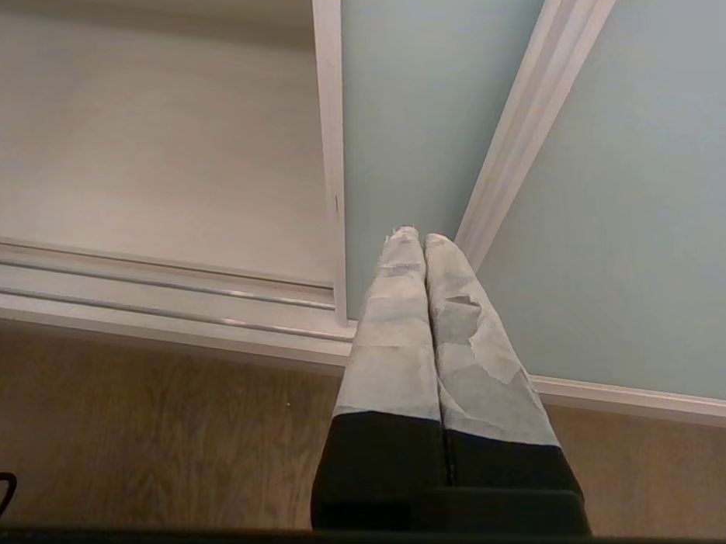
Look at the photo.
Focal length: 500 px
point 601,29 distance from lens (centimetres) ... 21
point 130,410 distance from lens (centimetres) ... 68
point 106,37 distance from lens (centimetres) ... 86
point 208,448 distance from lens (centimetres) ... 66
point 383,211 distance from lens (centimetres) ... 40
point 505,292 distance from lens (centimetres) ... 45
